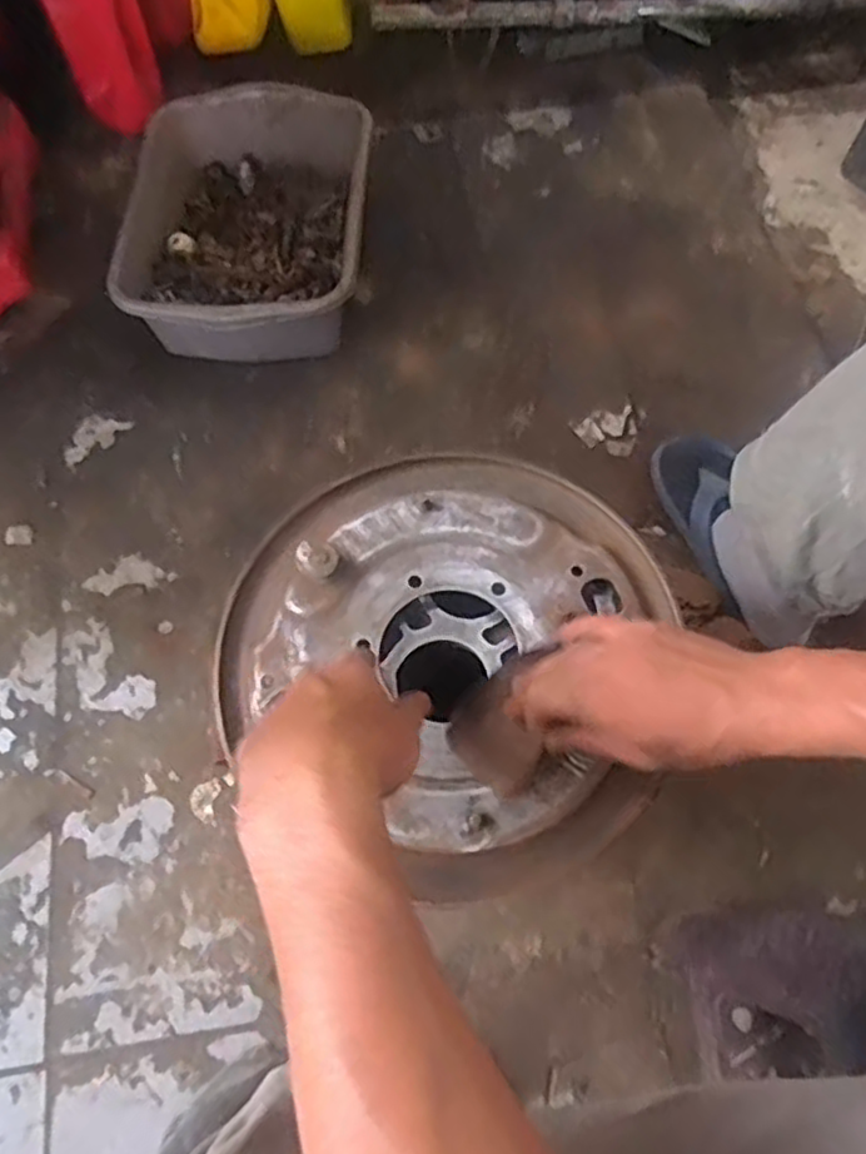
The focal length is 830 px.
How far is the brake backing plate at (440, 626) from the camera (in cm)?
55.5
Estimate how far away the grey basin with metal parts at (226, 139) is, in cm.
97.5
